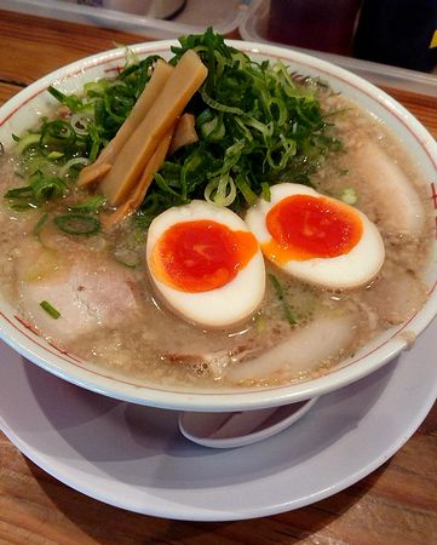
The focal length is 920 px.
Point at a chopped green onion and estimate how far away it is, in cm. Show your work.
Location: (283, 300)
Edge pixels: (271, 275), (294, 325)
Size in pixels = sqrt((294 - 271)**2 + (325 - 275)**2) = 55 px
Real size ~ 2.0 cm
Distance = focal length * real size / size in pixels = 920 * 2.0 / 55 = 33.5 cm
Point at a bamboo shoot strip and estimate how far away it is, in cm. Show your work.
Location: (154, 127)
Edge pixels: (108, 200), (199, 57)
Size in pixels = sqrt((199 - 108)**2 + (200 - 57)**2) = 169 px
Real size ~ 6.5 cm
Distance = focal length * real size / size in pixels = 920 * 6.5 / 169 = 35.4 cm
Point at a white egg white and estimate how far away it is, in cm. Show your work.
Location: (323, 267)
Edge pixels: (249, 208), (375, 275)
Size in pixels = sqrt((375 - 249)**2 + (275 - 208)**2) = 143 px
Real size ~ 5.3 cm
Distance = focal length * real size / size in pixels = 920 * 5.3 / 143 = 34.1 cm
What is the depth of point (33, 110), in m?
0.40
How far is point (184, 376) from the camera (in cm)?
31.4
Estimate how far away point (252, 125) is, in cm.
36.2
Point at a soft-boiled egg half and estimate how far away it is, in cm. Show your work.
Location: (316, 237)
Edge pixels: (252, 207), (380, 267)
Size in pixels = sqrt((380 - 252)**2 + (267 - 207)**2) = 141 px
Real size ~ 5.4 cm
Distance = focal length * real size / size in pixels = 920 * 5.4 / 141 = 35.2 cm
